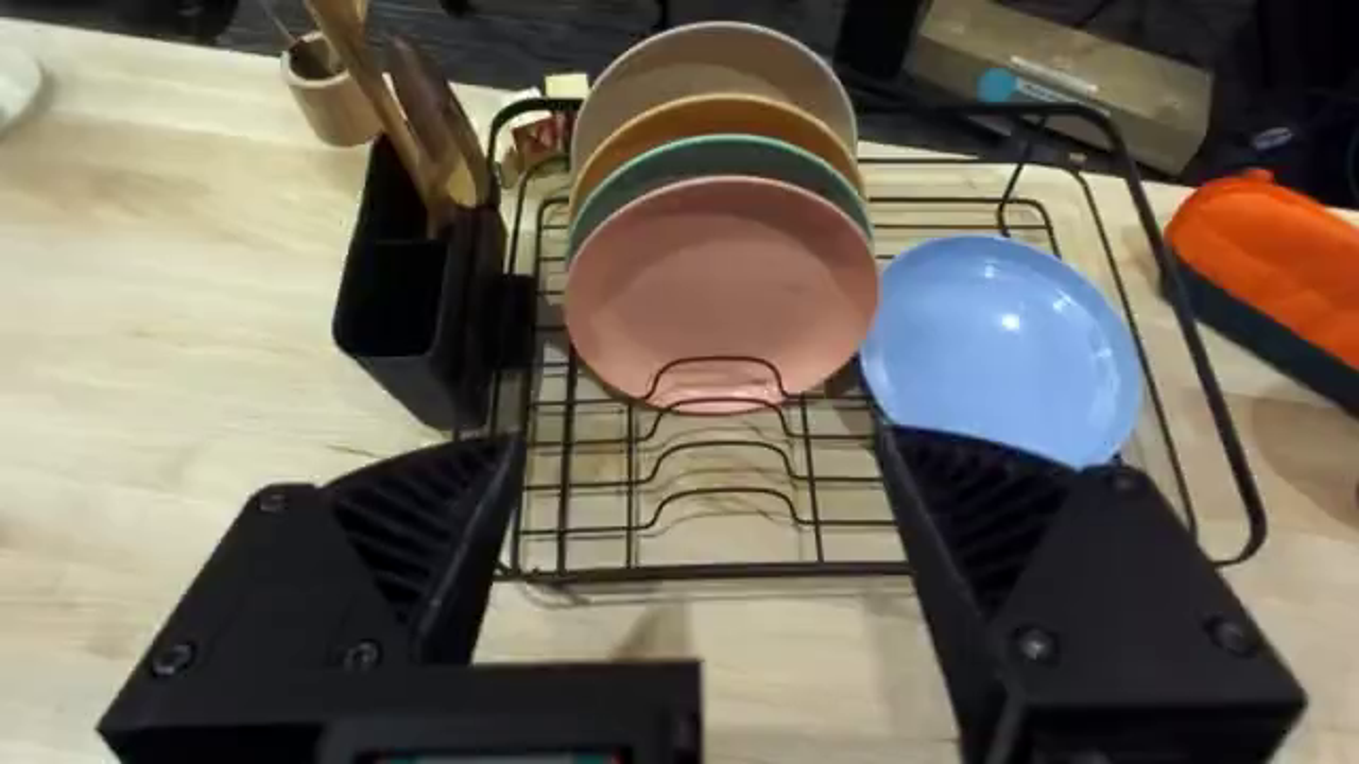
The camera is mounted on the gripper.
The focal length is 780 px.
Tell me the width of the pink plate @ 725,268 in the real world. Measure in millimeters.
Approximately 172 millimetres

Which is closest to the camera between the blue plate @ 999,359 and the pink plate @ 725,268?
The pink plate

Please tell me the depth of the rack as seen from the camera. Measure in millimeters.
Approximately 480 millimetres

